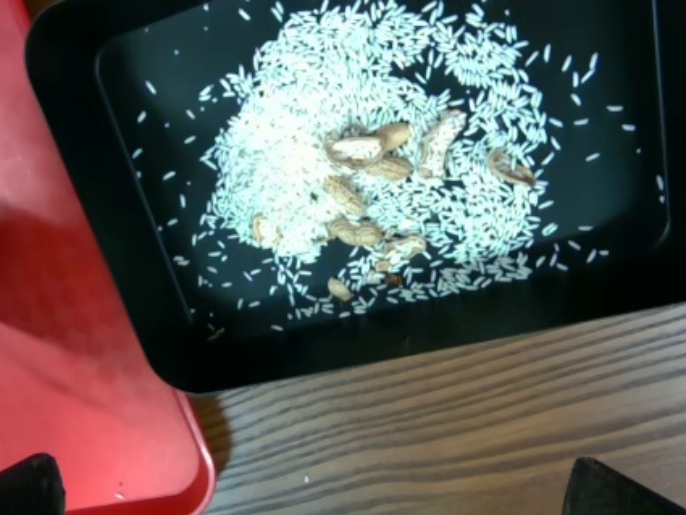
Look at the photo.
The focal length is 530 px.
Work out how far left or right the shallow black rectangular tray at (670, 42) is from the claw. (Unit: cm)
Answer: For the fingers to line up with the shallow black rectangular tray at (670, 42), the hand should shift 14.6cm right.
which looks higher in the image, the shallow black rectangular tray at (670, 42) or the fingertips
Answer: The shallow black rectangular tray at (670, 42) is higher in the image.
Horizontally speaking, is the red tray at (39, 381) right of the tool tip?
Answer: No
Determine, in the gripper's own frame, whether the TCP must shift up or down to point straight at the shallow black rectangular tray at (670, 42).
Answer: To aim directly at the shallow black rectangular tray at (670, 42), the end effector must shift, in its own frame, up.
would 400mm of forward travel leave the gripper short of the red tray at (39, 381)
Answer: No
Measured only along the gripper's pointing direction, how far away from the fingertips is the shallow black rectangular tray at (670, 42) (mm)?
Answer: The remaining forward travel before the fingers are even with the shallow black rectangular tray at (670, 42) is 165mm.
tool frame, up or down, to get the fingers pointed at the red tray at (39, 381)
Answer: For pointing at the red tray at (39, 381), the required vertical shift in the end effector's frame is down.
